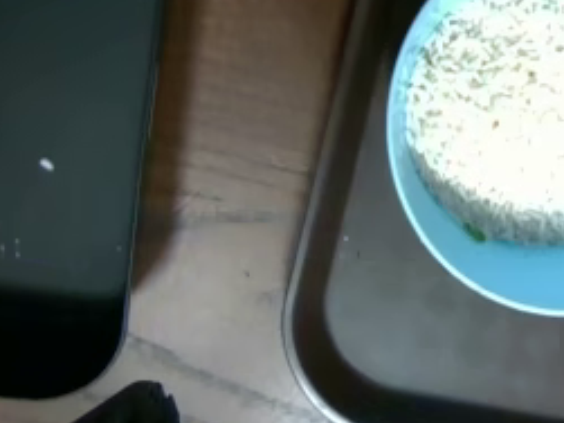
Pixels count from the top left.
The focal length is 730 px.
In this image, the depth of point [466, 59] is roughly 228 millimeters.
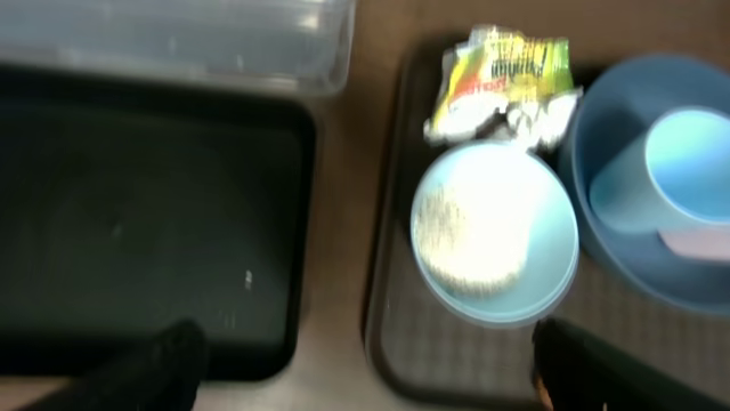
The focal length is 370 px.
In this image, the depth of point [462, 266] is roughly 274 millimeters.
